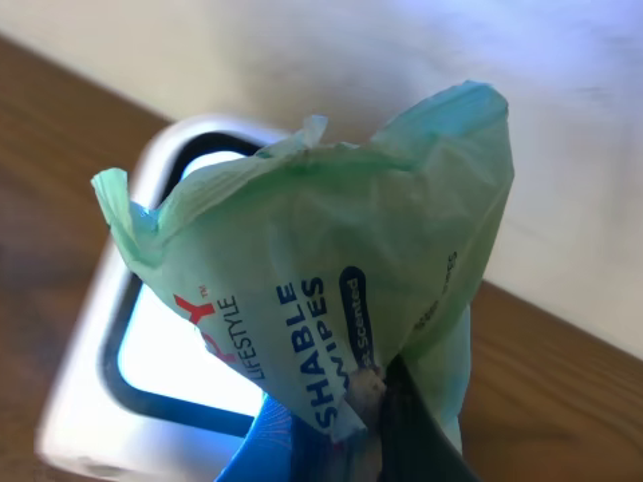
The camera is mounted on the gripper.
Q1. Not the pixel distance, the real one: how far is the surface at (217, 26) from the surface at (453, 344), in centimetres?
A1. 15.6 cm

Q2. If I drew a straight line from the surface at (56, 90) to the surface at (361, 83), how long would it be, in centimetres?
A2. 15.1 cm

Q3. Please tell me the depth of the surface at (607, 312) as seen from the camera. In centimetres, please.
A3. 24.8 cm

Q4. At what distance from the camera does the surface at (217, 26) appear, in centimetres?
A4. 17.7 cm

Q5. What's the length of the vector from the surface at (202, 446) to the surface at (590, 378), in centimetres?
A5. 24.1 cm

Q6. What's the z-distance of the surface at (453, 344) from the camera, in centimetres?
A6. 9.0 cm

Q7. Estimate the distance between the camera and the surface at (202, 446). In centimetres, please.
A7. 12.2 cm

